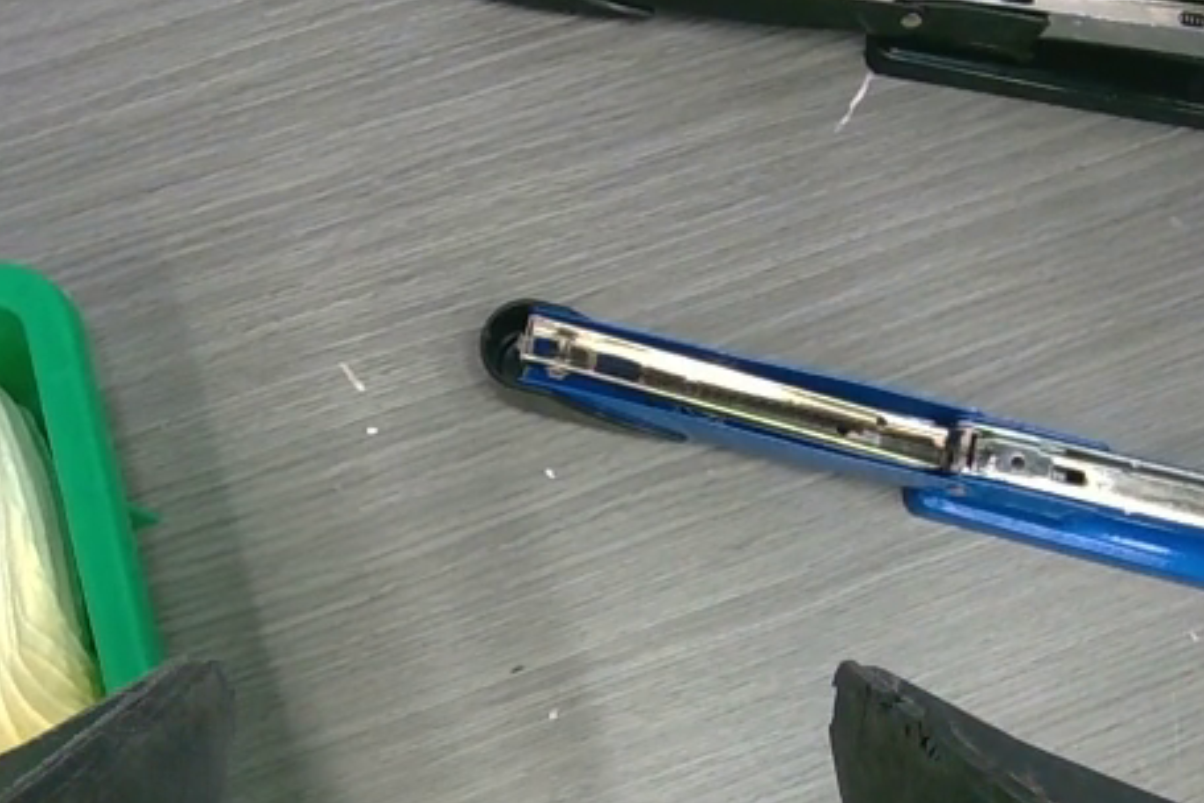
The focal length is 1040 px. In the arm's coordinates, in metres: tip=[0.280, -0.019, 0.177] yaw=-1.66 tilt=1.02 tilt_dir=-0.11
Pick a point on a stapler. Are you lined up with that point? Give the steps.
Stapler: at (1057, 489)
Where the gripper would land if lowered straight down: (514, 698)
Gap right in the picture ≈ 0.156 m
Gap up in the picture ≈ 0.058 m
Picture right, in the arm's axes = (cos(yaw), sin(yaw)) = (cos(-1.66), sin(-1.66)) = (-0.089, -0.996)
Picture up, in the arm's axes = (-sin(yaw), cos(yaw)) = (0.996, -0.089)
Move = gap right · picture right + gap up · picture up = 0.156 · (-0.089, -0.996) + 0.058 · (0.996, -0.089) = (0.044, -0.161) m
Goal = tip + move = (0.280, -0.019) + (0.044, -0.161) = (0.324, -0.180) m
Distance to move = √(0.044² + (-0.161)²) = 0.167 m
Lined up (within 0.02 m)? 0.167 ≥ 0.02, so no
